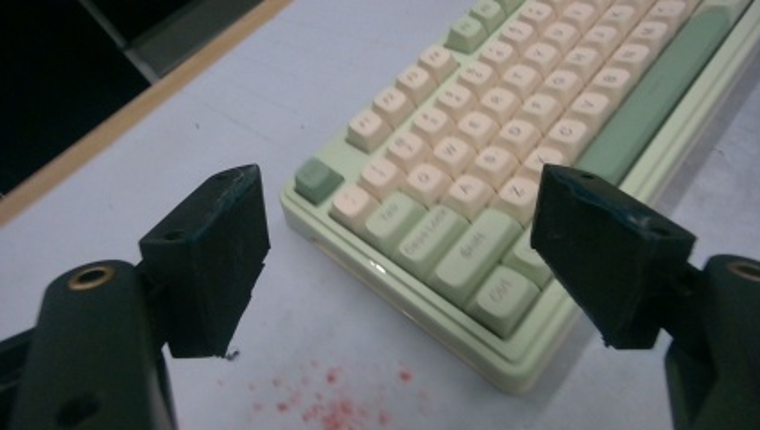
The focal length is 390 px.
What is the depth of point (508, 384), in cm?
13.6
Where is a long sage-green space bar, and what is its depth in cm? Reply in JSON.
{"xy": [658, 95], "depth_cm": 16.5}
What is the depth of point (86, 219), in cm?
28.7
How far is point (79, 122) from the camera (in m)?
1.424
